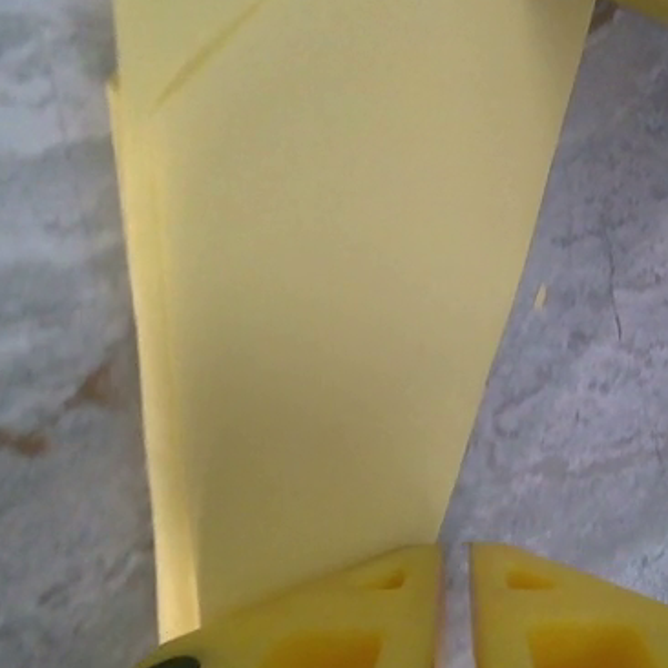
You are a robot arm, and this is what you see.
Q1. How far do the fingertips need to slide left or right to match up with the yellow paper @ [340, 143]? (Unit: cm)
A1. left 1.2

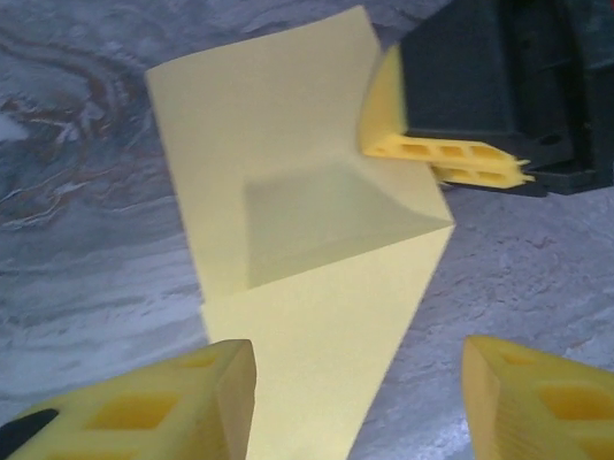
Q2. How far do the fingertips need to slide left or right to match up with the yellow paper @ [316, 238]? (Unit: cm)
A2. left 1.4

